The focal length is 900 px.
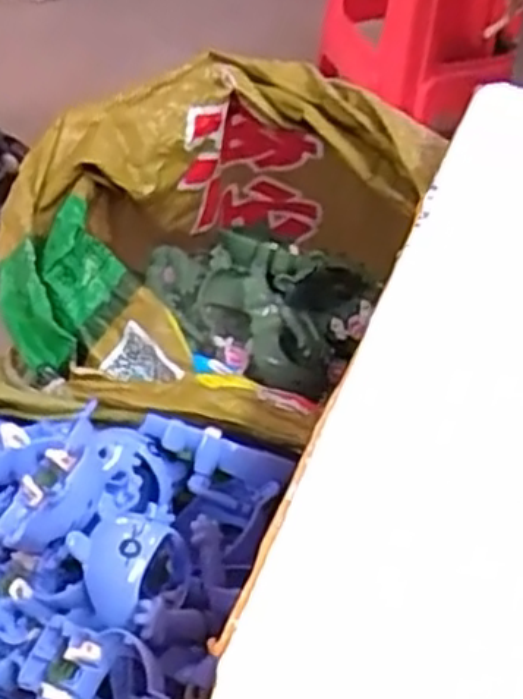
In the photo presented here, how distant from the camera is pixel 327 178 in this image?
779 millimetres

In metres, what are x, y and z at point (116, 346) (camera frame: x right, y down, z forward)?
(-0.092, -0.001, 0.575)

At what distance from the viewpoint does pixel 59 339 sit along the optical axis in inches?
22.31

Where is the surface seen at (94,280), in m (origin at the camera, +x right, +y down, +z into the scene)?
(-0.106, -0.042, 0.583)

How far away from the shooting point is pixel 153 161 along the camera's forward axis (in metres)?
0.634

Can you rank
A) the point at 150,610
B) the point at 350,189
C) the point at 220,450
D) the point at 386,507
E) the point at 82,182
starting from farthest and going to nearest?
1. the point at 350,189
2. the point at 82,182
3. the point at 386,507
4. the point at 220,450
5. the point at 150,610

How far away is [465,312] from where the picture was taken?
0.545 metres

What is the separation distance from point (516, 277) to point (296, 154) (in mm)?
273

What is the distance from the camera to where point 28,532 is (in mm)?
393

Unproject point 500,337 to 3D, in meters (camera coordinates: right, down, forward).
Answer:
(0.148, -0.006, 0.567)

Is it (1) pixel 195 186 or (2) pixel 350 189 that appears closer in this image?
(1) pixel 195 186

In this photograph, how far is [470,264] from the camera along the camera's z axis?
0.527 meters

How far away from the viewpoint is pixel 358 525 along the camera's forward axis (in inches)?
21.67

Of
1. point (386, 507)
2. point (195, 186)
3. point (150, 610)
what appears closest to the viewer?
point (150, 610)

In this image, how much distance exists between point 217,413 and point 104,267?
0.144m

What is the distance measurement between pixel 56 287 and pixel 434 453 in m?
0.259

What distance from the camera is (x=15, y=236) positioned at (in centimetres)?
59.0

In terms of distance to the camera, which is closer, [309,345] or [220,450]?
[220,450]

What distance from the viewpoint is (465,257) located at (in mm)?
519

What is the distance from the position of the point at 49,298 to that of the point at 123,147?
120mm

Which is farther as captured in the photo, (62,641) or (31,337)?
(31,337)

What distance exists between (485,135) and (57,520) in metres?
0.309

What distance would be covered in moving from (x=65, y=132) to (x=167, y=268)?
127 millimetres
